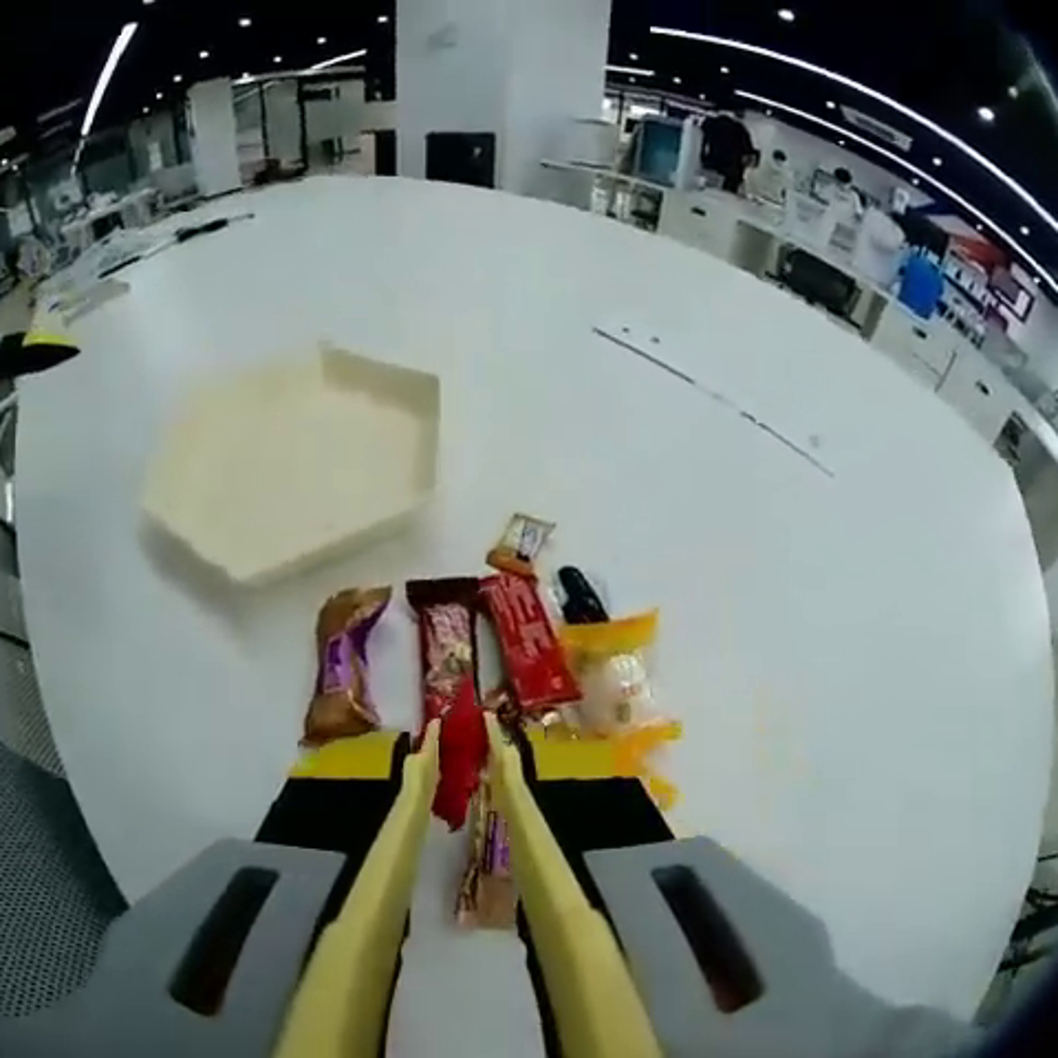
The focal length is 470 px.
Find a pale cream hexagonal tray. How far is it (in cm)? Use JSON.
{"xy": [289, 461], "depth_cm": 30.5}
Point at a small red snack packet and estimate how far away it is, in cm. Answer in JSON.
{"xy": [541, 677], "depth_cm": 19.7}
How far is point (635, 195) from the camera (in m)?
2.648
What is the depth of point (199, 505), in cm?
27.5
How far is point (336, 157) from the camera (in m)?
4.381
